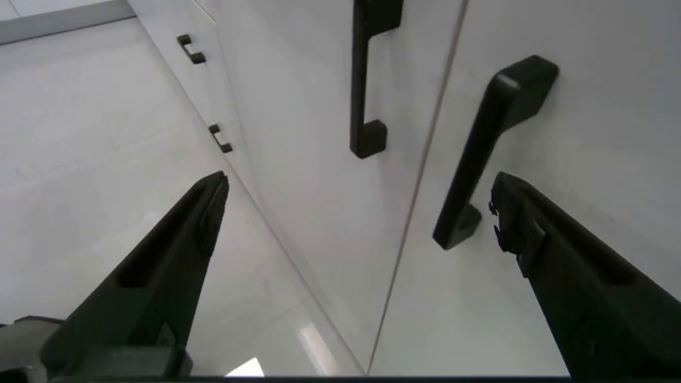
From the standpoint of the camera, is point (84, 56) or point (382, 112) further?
point (84, 56)

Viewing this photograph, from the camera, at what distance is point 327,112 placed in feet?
0.871

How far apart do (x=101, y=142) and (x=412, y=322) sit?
1.177 m

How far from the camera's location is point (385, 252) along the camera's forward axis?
0.288 m

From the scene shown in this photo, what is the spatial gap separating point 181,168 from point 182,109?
30.6 centimetres

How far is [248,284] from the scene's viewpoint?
2.508 feet

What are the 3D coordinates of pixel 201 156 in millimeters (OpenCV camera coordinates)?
(-407, -107, 1043)

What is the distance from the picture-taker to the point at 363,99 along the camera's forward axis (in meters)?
0.189

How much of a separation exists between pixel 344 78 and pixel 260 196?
0.582 metres

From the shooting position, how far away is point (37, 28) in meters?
1.452

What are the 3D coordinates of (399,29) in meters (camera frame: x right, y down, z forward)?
(0.031, -0.081, 0.171)

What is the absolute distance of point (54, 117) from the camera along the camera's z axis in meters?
1.202

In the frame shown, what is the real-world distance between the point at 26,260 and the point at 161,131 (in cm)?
50.1

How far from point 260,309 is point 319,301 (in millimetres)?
148

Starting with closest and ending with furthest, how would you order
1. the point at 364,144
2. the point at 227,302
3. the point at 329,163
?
the point at 364,144 < the point at 329,163 < the point at 227,302

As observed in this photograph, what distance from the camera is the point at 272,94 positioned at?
368 millimetres

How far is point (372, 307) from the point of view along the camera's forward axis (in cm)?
37.6

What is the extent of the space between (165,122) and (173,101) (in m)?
0.121

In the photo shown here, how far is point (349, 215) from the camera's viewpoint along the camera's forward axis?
32.0 cm

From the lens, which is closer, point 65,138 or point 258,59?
point 258,59

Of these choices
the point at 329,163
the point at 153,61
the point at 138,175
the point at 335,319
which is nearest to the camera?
the point at 329,163

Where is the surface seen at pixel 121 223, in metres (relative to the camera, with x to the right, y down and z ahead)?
(-0.554, 0.081, 0.891)
